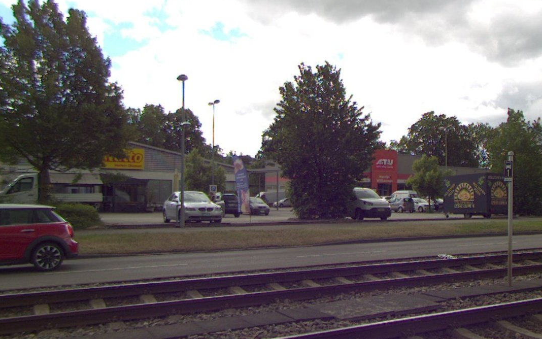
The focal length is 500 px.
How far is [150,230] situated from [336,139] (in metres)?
12.0

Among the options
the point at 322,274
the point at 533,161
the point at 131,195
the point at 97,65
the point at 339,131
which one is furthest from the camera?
the point at 131,195

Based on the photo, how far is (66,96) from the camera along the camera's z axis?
63.4ft

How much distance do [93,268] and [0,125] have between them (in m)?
10.4

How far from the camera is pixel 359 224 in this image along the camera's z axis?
20065 millimetres

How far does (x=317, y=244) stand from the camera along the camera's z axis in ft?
50.4

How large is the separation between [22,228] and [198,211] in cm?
1097

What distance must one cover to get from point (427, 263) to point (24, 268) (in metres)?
8.30

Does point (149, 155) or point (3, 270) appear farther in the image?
point (149, 155)

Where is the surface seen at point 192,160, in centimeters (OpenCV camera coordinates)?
(-628, -70, 4064)

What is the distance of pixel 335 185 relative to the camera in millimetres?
25184

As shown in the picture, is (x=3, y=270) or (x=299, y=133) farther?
(x=299, y=133)

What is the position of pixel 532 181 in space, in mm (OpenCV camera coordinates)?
(17631, 747, 32581)

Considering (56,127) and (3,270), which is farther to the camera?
(56,127)

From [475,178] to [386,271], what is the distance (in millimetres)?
23768

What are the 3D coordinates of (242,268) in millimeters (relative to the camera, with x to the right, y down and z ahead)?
(-497, 1682, 8819)

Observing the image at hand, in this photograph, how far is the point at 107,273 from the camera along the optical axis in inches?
364

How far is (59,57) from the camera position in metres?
19.7

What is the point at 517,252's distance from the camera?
11145mm

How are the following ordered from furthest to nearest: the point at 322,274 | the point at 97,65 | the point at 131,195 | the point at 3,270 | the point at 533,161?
the point at 131,195 > the point at 533,161 > the point at 97,65 > the point at 3,270 > the point at 322,274

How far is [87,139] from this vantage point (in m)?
21.4

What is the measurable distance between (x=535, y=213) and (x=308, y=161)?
15.1m

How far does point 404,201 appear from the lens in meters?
50.1
